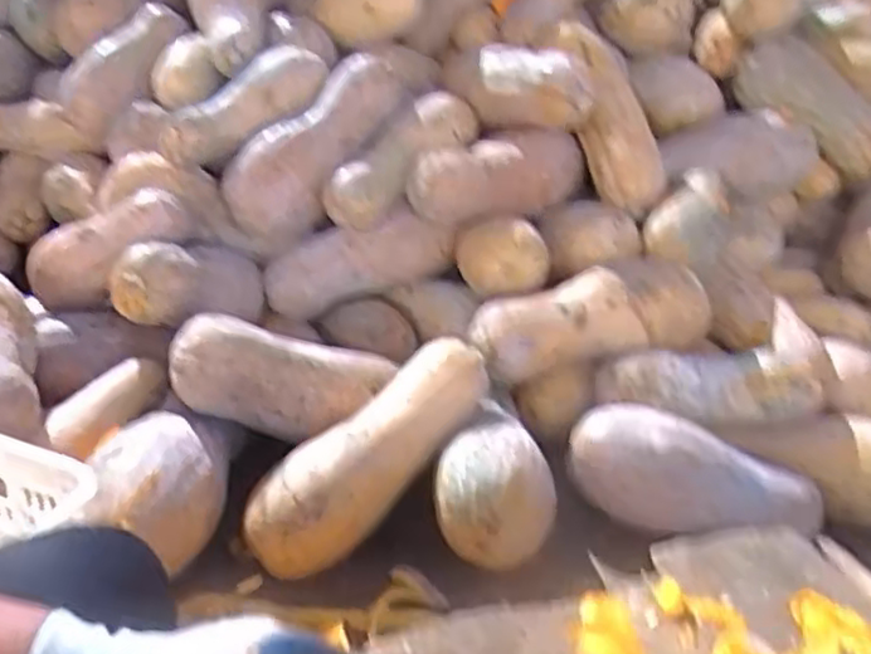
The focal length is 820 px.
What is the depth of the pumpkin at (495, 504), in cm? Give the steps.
Opposite edges: (496, 421), (496, 570)
Actual size: about 20.3 cm
Size in pixels = 570 - 421 = 149 px
Depth = focal length * actual size / size in pixels = 820 * 20.3 / 149 = 111.7 cm
